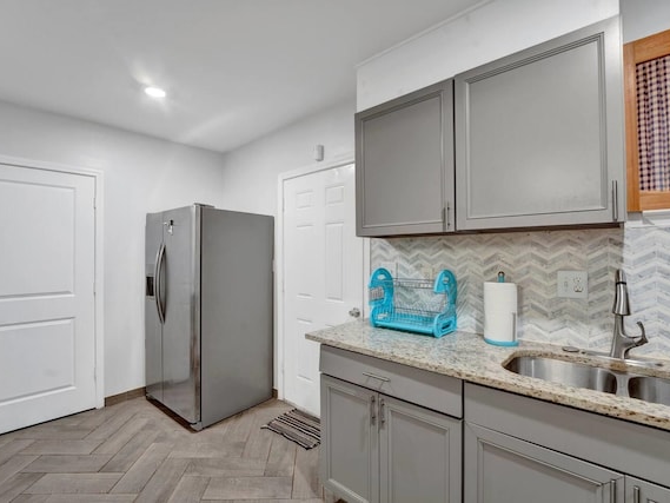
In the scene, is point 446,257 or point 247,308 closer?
point 446,257

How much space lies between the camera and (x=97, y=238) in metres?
2.91

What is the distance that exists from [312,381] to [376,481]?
4.45 feet

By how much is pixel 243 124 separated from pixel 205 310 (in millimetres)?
1670

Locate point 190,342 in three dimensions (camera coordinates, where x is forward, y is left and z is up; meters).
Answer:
(2.61, 1.13, -0.71)

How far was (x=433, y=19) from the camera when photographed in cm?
173

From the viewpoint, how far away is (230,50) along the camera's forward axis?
1.95 metres

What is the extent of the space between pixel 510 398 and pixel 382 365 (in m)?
0.53

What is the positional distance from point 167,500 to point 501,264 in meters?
2.23

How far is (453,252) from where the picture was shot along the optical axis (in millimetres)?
1959

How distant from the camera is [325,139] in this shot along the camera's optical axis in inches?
108

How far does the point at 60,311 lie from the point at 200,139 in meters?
1.98

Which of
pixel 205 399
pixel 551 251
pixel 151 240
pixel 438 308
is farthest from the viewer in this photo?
pixel 151 240

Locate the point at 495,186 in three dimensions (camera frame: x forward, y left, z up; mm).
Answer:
(1530, -708, 287)

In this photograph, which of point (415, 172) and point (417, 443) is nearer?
point (417, 443)

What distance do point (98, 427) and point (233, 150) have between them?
285 cm

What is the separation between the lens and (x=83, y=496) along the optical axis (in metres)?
1.87

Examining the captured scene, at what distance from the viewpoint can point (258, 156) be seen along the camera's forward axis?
11.2 feet

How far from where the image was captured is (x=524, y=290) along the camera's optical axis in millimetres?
1721

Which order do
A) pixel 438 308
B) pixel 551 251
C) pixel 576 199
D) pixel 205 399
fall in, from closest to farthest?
pixel 576 199
pixel 551 251
pixel 438 308
pixel 205 399

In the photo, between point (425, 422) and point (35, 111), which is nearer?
point (425, 422)

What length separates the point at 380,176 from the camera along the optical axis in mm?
1933

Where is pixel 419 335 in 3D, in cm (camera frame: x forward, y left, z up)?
(182, -45, -44)
